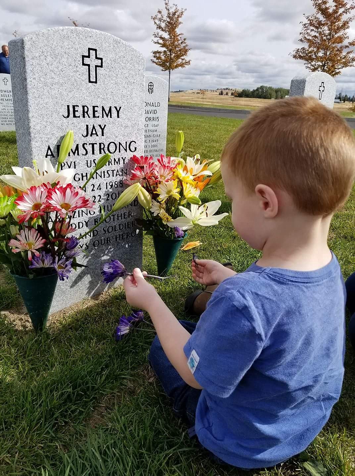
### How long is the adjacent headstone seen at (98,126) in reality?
0.66 m

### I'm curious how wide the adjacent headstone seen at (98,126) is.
0.31 m

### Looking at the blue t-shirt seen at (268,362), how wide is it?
0.33 m

